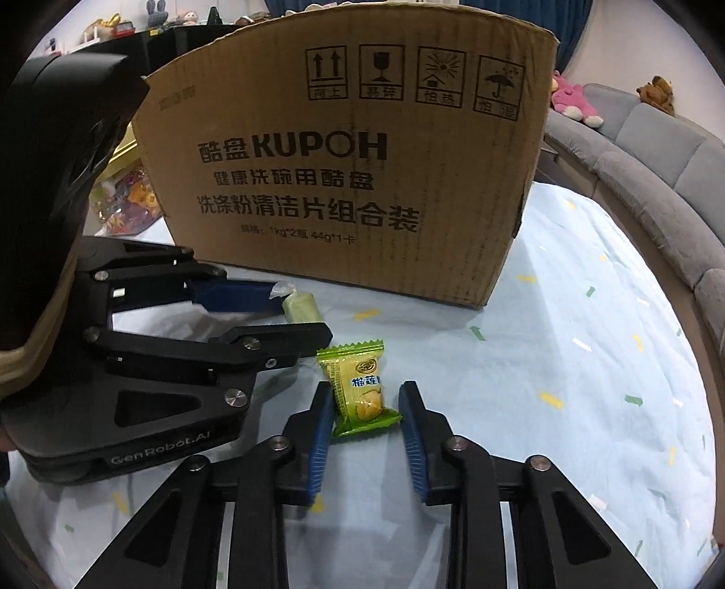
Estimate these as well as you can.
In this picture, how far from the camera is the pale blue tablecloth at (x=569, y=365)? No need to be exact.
5 inches
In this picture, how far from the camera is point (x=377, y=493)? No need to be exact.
4 inches
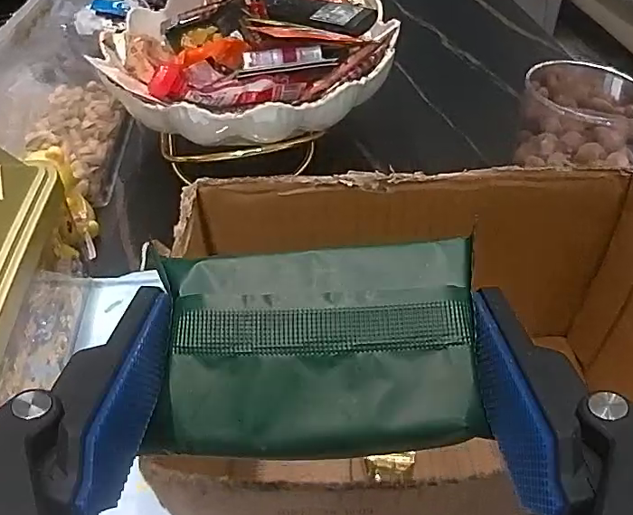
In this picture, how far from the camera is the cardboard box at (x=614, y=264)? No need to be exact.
11 inches
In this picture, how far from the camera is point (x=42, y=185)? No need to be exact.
13 inches
